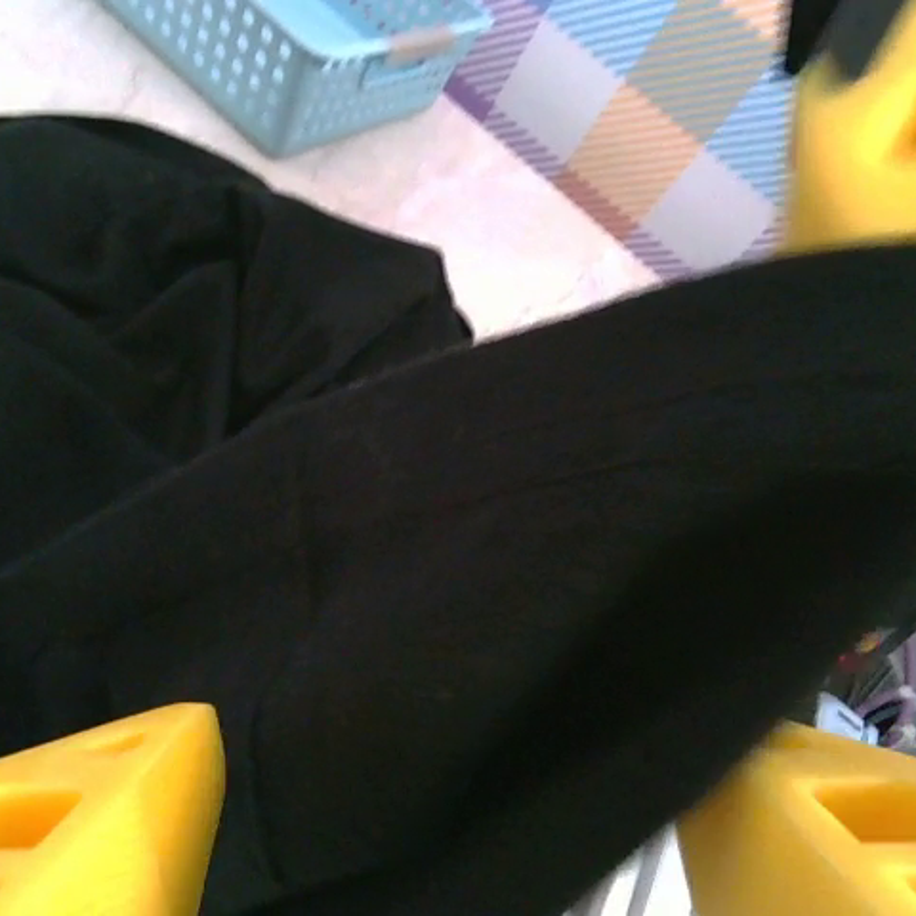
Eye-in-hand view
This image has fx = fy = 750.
### Compute the distance along the gripper's forward axis from the finger tips to the basket at column 306, row 75. Round it. Spell it out.
Sixteen inches.

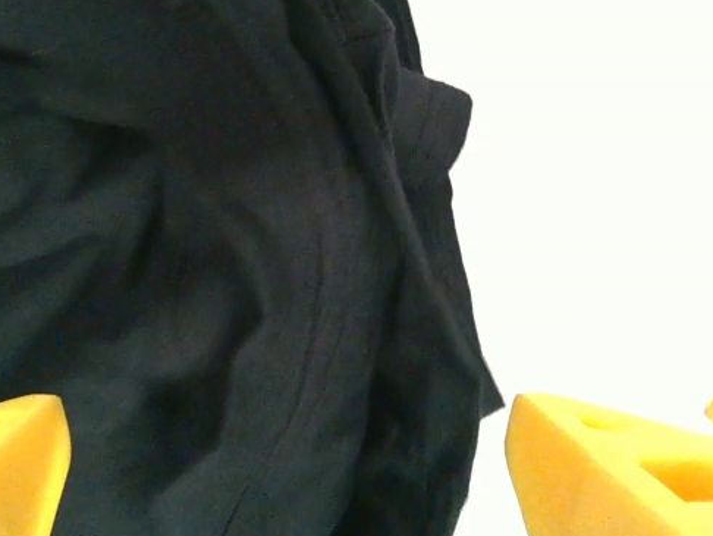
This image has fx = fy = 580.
### Compute the distance along the gripper's forward axis from the finger tips to the t-shirt at column 138, row 150. Round it. Spell it out.
Three inches.

